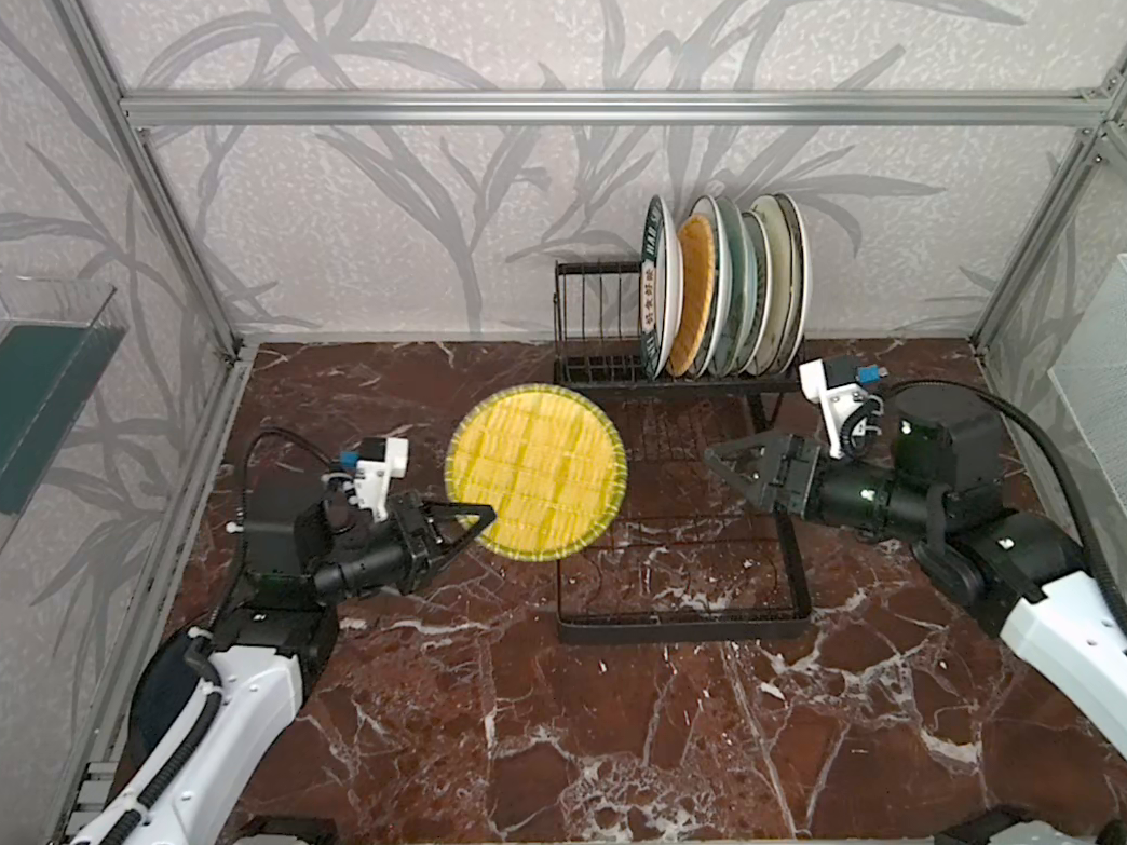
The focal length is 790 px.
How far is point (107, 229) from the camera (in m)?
0.984
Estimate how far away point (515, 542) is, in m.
0.770
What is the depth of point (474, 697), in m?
0.892
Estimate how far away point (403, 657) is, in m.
0.923
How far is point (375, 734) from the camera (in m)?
0.867
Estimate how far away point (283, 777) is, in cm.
84.2
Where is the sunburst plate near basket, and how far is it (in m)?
(769, 204), 0.848 m
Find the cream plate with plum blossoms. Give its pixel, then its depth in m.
(790, 257), 0.792 m
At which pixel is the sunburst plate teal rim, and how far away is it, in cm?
(791, 215), 81.1 cm
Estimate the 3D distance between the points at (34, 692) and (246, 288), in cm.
61.3
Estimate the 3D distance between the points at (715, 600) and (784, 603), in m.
0.084
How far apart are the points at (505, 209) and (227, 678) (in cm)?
74.1
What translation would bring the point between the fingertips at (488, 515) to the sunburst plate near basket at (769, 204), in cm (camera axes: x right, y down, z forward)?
29.2, -32.2, 6.9
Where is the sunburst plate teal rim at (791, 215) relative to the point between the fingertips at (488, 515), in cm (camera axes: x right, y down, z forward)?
30.6, -30.2, 3.2
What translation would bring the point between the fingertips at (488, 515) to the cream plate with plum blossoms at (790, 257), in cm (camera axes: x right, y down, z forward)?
30.0, -25.6, 1.4
